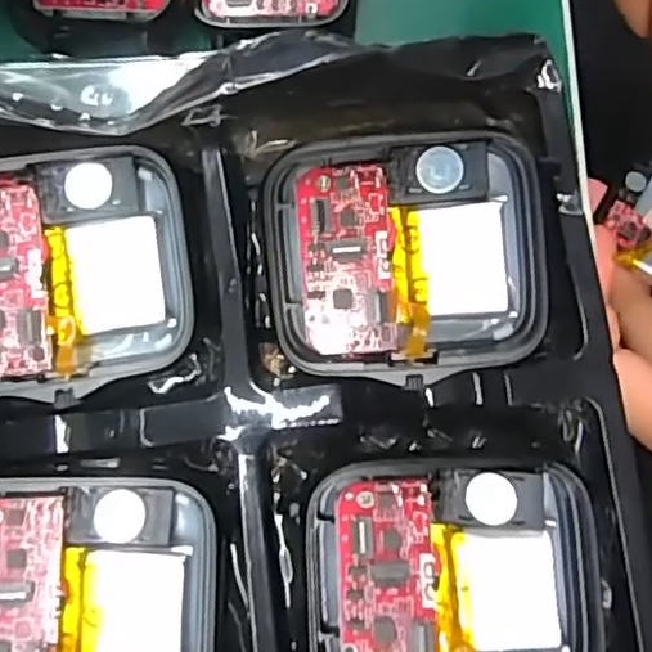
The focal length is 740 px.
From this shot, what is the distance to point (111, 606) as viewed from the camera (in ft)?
0.382

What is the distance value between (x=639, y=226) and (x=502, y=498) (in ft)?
0.541

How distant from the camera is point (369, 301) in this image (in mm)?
120

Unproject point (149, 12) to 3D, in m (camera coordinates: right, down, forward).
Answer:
(-0.037, -0.066, 0.147)

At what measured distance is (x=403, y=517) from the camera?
11.9 centimetres

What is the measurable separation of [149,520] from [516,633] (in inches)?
2.26

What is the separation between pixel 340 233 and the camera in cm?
11.8

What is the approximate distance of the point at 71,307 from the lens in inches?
4.67

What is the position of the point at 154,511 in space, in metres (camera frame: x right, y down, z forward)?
(-0.026, 0.027, 0.116)

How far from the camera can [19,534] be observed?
0.115 meters

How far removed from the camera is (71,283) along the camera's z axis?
119 mm

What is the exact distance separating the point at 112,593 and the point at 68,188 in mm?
62

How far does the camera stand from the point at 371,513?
0.118m

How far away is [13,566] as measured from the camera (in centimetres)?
11.4

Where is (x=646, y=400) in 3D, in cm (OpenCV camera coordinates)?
(9.2, 2.0, 22.1)

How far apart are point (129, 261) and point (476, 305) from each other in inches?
2.22

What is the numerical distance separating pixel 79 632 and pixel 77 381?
0.037 metres

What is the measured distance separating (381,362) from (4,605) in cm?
6.6
